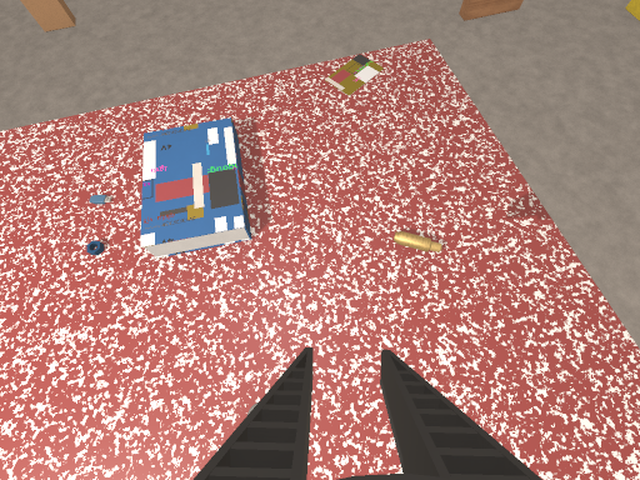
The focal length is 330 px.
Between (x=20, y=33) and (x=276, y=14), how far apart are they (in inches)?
58.67

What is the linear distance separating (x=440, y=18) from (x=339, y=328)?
210.7 centimetres

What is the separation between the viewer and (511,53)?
170.6cm

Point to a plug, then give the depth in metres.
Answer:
[416, 241], 0.387 metres

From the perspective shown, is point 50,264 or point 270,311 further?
point 50,264

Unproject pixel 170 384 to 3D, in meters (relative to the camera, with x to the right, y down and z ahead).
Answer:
(-0.155, 0.150, 0.343)

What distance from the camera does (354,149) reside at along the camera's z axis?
1.541ft

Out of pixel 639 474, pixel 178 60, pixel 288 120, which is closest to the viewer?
pixel 639 474

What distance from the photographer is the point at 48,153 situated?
1.591 feet

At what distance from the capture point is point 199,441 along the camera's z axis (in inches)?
12.59

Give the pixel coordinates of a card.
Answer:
(354, 74)

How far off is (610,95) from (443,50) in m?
0.81

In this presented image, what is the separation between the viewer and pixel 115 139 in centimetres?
49.2

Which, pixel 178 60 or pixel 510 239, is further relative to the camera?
pixel 178 60

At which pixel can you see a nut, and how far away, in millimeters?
(93, 246), 412 millimeters

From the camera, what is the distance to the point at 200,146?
436 millimetres

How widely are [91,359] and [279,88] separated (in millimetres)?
448

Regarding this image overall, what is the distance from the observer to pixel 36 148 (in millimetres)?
490

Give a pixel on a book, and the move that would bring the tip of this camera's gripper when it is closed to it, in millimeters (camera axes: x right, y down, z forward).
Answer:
(193,189), offset (-167, -112, 278)

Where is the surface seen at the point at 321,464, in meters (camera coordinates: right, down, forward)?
(0.002, 0.210, 0.309)

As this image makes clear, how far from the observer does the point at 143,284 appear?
39.2cm
